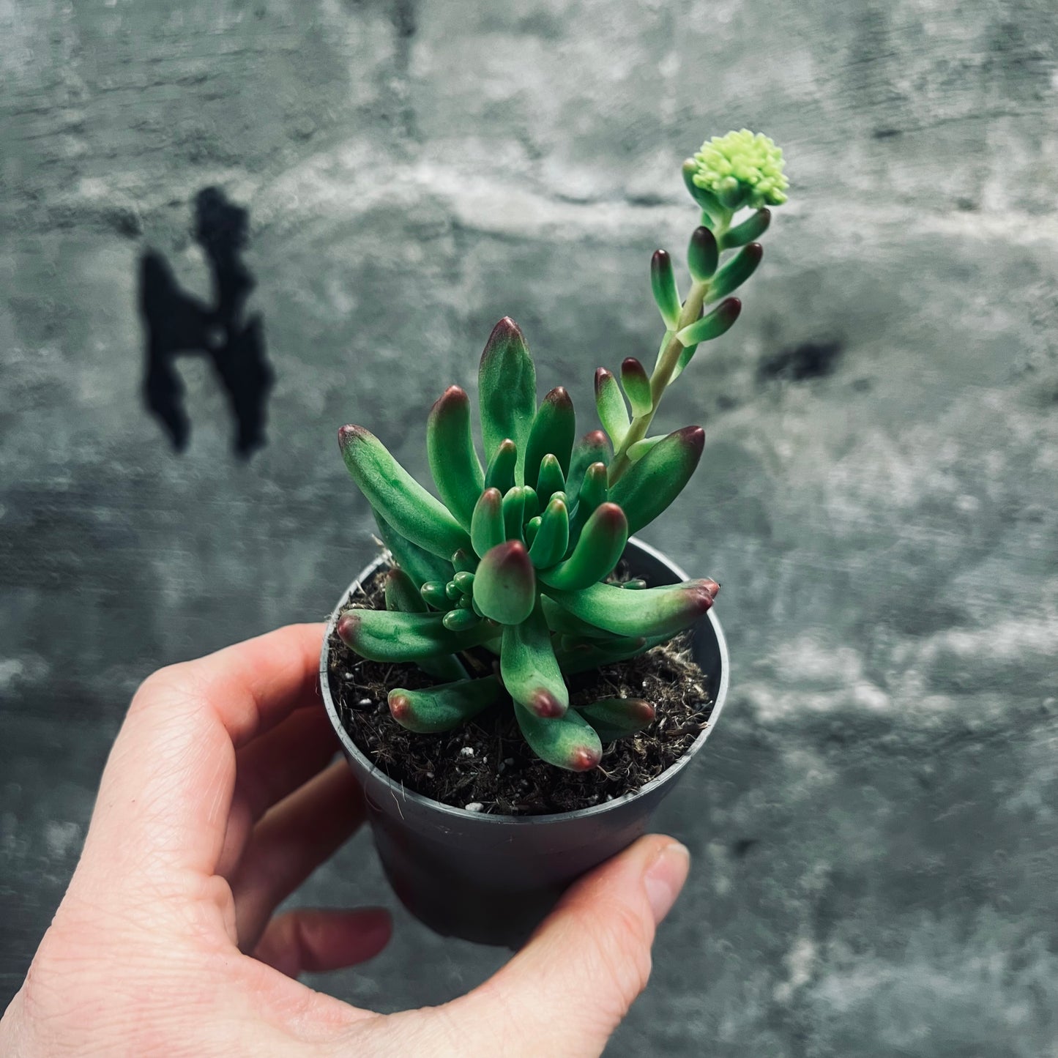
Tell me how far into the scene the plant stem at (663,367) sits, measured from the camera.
7.6 inches
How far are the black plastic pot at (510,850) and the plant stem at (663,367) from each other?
2.8 inches
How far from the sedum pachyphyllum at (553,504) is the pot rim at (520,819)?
1.8 inches
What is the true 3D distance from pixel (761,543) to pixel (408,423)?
3.0 inches
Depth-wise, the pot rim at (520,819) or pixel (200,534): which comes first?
The pot rim at (520,819)
